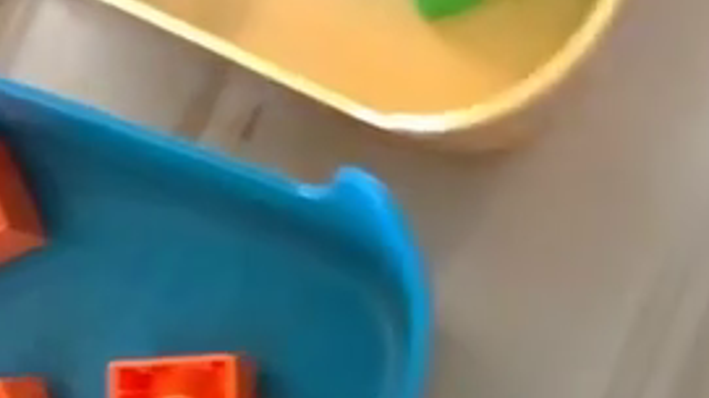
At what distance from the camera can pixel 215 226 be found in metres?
0.248

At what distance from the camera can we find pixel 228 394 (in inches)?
8.50

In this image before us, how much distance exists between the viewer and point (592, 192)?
231 millimetres

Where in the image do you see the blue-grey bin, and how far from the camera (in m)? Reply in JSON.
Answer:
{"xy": [43, 221], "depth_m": 0.260}

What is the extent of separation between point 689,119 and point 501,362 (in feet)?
0.281

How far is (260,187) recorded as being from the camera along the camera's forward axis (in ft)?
0.666

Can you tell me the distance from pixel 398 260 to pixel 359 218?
0.080 feet

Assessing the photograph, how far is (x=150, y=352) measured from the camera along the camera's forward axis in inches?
9.67

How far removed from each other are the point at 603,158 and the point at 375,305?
0.075m

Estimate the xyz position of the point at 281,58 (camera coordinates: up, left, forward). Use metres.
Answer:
(0.039, 0.020, 0.257)

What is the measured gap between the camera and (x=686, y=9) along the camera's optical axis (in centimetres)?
23.5

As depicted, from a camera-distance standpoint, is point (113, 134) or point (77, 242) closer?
point (113, 134)

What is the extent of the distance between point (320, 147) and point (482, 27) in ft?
0.189

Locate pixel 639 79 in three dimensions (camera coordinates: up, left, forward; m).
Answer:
(0.034, -0.080, 0.234)

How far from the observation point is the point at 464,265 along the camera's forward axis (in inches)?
9.22

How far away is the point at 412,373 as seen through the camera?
6.03 inches

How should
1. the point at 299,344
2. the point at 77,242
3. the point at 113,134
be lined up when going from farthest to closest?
the point at 77,242
the point at 299,344
the point at 113,134

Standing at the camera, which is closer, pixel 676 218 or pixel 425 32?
pixel 676 218
